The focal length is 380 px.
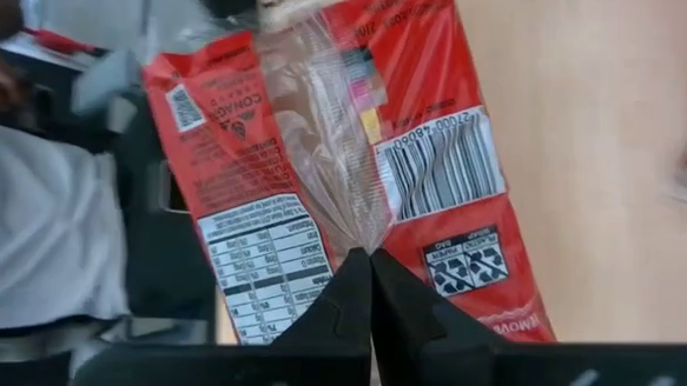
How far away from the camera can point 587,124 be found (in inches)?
7.22

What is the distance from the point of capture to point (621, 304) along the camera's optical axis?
0.554ft

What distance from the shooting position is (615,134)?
0.578ft

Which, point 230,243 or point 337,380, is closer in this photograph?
point 337,380

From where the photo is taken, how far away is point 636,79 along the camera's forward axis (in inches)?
6.85

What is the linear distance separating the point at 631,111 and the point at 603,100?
0.012m

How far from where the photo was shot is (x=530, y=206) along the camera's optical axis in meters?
0.194

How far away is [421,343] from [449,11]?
9.3 cm

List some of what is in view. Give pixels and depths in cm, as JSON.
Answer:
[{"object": "popcorn bag", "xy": [350, 160], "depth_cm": 11.3}]

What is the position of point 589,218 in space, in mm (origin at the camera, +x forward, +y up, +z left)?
(179, -12, -114)

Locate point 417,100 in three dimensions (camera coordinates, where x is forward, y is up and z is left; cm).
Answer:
(11.1, 2.7, -2.1)

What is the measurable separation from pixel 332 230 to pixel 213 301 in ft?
0.845

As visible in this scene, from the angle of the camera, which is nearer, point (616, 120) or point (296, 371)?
point (296, 371)

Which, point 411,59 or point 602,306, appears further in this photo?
point 602,306

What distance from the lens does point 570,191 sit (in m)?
0.184

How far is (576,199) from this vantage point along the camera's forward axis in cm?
18.3

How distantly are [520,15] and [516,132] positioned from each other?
0.208ft

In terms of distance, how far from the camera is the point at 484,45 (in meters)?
0.215
